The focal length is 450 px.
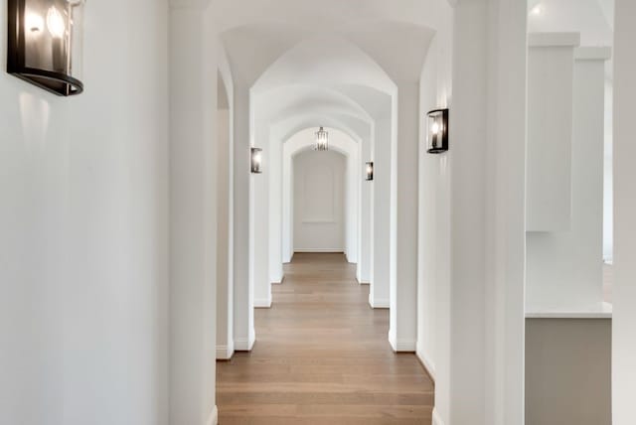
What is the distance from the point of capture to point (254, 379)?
3580 mm

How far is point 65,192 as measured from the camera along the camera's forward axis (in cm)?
143

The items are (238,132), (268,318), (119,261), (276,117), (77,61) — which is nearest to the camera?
(77,61)

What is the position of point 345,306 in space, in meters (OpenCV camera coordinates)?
(0.37, 1.28, 6.14)

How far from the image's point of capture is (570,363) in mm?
2455

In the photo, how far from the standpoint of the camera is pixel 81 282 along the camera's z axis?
5.06 ft

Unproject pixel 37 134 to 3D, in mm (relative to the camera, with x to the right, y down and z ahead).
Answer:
(-793, -220, 1277)

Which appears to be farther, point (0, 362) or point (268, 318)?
point (268, 318)

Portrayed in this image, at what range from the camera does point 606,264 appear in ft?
33.6

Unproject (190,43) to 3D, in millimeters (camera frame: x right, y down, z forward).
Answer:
(-708, -940, 2508)

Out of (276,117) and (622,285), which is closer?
(622,285)

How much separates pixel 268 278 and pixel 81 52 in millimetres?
4869

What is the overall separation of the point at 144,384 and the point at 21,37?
1631 millimetres

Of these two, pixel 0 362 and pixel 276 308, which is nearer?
pixel 0 362

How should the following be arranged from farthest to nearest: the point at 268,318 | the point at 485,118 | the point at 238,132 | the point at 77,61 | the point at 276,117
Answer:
the point at 276,117
the point at 268,318
the point at 238,132
the point at 485,118
the point at 77,61

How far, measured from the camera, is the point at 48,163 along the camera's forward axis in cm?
134

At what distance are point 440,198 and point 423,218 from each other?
1296 millimetres

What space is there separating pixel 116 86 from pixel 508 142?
184cm

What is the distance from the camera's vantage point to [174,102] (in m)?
2.49

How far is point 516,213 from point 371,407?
1.69m

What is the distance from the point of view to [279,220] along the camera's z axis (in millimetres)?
8164

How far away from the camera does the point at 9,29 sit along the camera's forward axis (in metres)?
1.14

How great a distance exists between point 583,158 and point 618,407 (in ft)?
6.01
